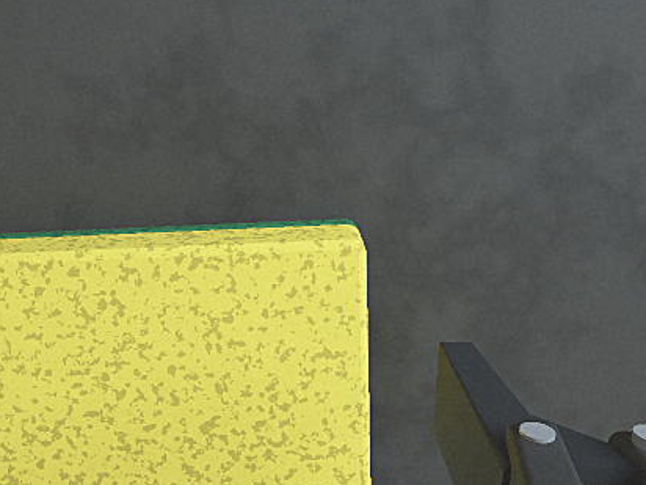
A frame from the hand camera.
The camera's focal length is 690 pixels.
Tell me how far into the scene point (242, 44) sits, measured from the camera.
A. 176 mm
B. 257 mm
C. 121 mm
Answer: A. 176 mm
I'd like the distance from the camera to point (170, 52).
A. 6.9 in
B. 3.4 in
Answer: A. 6.9 in
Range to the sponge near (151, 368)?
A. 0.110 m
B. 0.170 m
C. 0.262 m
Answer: B. 0.170 m
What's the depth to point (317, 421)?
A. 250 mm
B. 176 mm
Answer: B. 176 mm
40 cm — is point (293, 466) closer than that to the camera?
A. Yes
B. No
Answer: A. Yes
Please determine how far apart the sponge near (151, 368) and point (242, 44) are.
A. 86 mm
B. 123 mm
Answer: A. 86 mm
